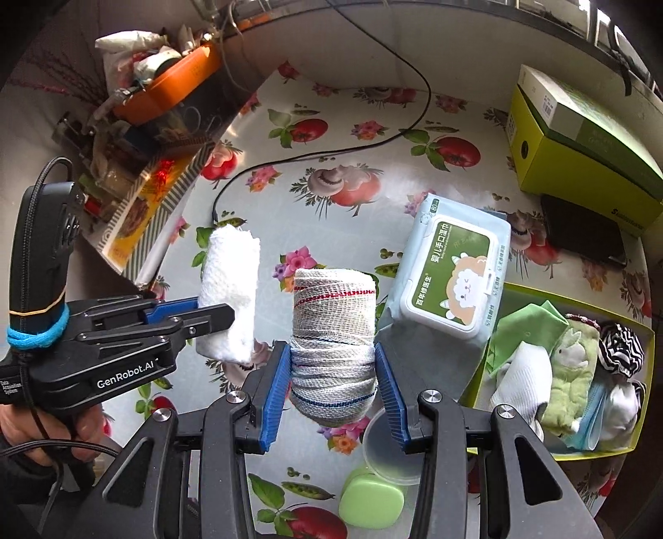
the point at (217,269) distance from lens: 174 mm
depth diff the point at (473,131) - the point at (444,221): 109 mm
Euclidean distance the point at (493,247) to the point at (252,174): 354 mm
